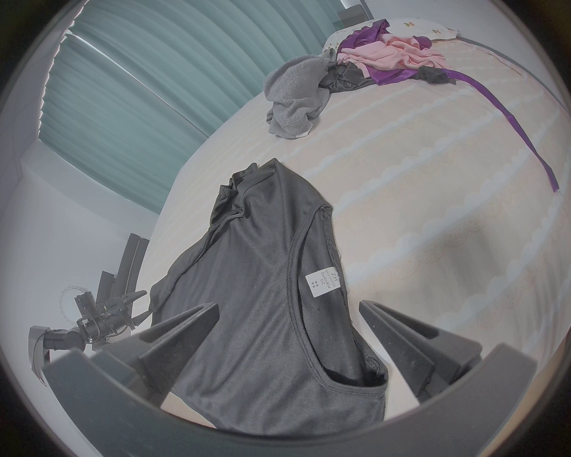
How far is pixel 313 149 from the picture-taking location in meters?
0.243

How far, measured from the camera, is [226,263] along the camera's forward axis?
24.0 centimetres

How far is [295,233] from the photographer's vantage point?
0.188 meters

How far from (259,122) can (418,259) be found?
575mm

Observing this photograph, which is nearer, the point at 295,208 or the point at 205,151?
the point at 295,208

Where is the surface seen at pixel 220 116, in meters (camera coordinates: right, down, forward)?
(-0.613, -1.046, 1.184)

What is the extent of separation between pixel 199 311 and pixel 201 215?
374 millimetres

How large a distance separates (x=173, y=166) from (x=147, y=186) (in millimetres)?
598

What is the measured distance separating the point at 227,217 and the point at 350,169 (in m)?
0.223

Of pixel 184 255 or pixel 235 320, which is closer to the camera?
pixel 235 320

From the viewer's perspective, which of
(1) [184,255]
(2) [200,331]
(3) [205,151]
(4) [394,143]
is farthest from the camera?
(3) [205,151]

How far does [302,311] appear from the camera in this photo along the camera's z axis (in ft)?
0.480

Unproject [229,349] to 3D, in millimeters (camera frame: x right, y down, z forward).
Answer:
(-76, 163, 168)

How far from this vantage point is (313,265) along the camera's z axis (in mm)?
161

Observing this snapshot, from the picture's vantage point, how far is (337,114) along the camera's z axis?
25.1 cm

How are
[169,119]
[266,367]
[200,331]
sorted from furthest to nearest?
[169,119], [266,367], [200,331]

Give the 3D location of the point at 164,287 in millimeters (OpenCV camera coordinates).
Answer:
(-359, 174, 365)

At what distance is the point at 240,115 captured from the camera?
2.515 feet

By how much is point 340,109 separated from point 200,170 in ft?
2.076

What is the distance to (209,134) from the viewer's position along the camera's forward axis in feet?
4.269

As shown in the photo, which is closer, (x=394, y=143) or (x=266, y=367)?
(x=266, y=367)

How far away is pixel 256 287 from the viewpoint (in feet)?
0.615

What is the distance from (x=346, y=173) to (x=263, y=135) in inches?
12.22
